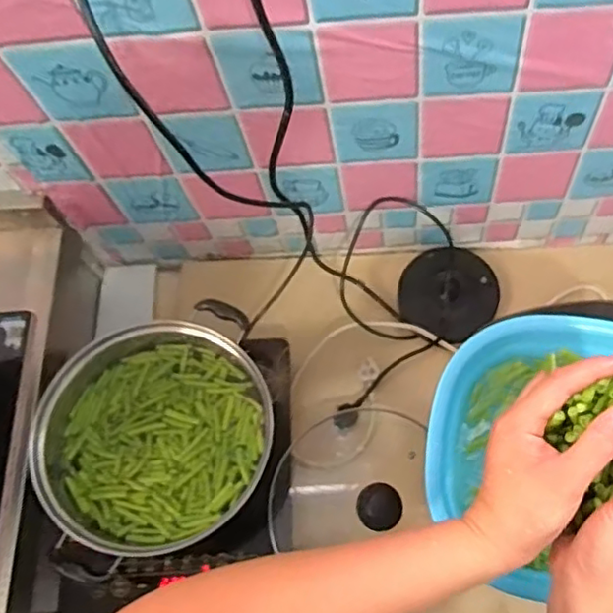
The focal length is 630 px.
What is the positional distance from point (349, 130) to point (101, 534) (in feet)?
1.82

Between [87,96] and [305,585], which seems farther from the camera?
[87,96]

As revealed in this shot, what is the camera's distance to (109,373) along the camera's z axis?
843 millimetres

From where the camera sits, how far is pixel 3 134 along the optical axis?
775 mm

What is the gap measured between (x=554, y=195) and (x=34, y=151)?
655mm

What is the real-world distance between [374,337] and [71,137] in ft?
1.47

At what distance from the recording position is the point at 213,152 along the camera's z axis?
785mm

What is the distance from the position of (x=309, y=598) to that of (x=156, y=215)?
653 millimetres

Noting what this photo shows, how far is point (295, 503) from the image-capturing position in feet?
2.68

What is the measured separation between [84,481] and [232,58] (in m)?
0.52

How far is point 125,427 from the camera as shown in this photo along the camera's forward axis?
80.9 centimetres

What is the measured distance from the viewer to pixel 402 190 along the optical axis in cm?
84.8

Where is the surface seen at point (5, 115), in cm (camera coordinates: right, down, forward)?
(-31.7, -19.8, 75.0)

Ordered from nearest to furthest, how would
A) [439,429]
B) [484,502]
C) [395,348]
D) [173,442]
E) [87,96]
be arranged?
[484,502] → [439,429] → [87,96] → [173,442] → [395,348]

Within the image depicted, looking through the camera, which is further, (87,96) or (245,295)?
(245,295)

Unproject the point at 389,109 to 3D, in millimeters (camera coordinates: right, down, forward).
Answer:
(95, -212, 712)

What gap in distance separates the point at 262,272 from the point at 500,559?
2.423 feet

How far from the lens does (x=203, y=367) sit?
2.746 ft

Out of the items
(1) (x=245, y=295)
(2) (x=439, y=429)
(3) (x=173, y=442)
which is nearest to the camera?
(2) (x=439, y=429)

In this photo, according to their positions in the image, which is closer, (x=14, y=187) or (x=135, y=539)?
(x=135, y=539)

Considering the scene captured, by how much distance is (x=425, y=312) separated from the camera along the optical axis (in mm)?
939

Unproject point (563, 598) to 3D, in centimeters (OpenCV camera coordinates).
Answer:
(15.4, 17.6, 34.4)

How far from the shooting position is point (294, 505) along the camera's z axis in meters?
0.81
